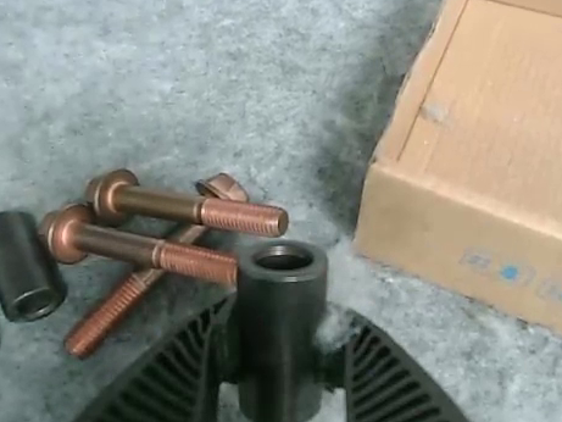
Input: For this image, is the black sleeve at (279, 326) less than 20 cm away from the camera?
A. No B. Yes
Output: B
Input: Compute the norm of the vector from the black sleeve at (279, 326) to the point at (187, 242).
A. 2 cm B. 8 cm C. 1 cm D. 4 cm
Output: B
Input: What distance is the point at (167, 249) from the camera at?
A. 17 cm B. 9 cm
Output: A
Input: What's the distance from my viewpoint to the point at (355, 260)?
A. 10 cm B. 19 cm
Output: B
